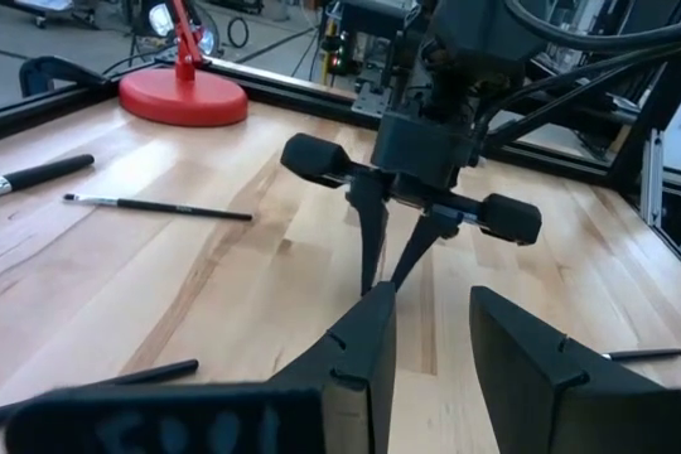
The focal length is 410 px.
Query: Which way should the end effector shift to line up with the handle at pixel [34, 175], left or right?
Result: left
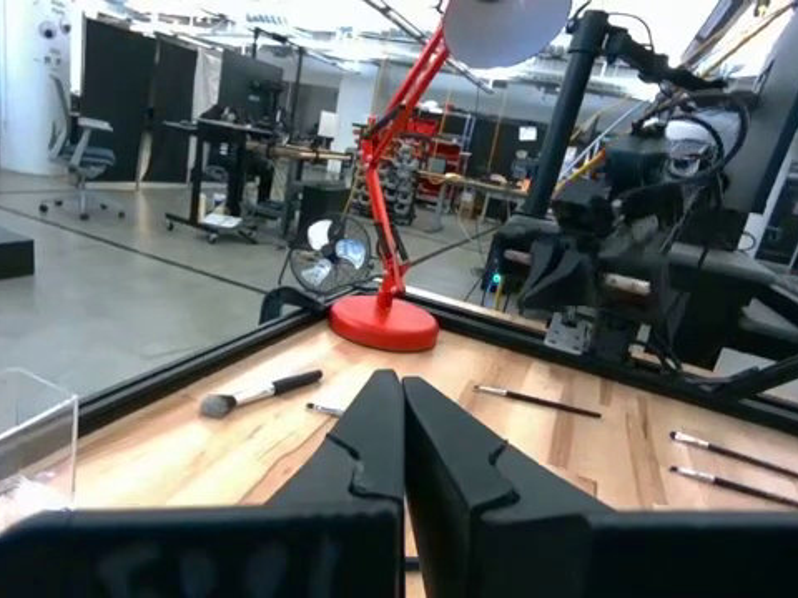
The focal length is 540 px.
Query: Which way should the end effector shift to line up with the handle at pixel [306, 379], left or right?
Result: left
